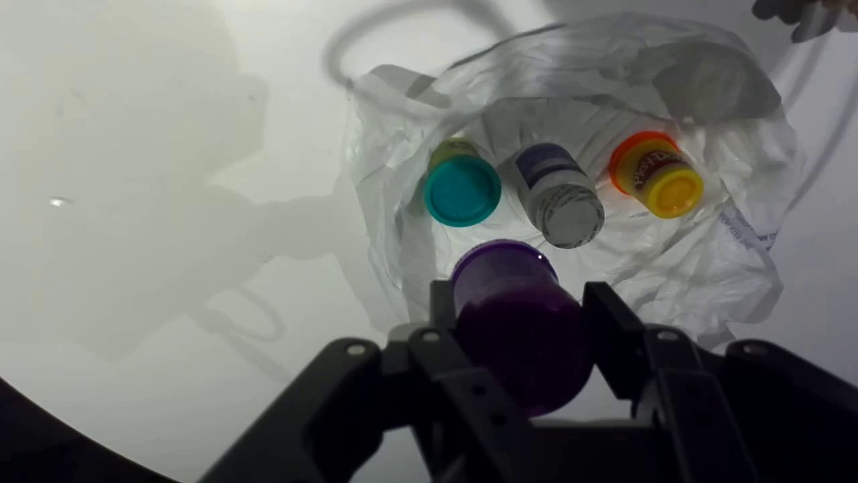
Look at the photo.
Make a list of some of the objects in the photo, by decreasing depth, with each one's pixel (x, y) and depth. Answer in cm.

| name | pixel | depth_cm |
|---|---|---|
| yellow play-doh container | [650, 167] | 33.9 |
| teal lidded container | [461, 188] | 32.0 |
| white plastic bag | [585, 88] | 30.9 |
| white bottle | [556, 195] | 30.1 |

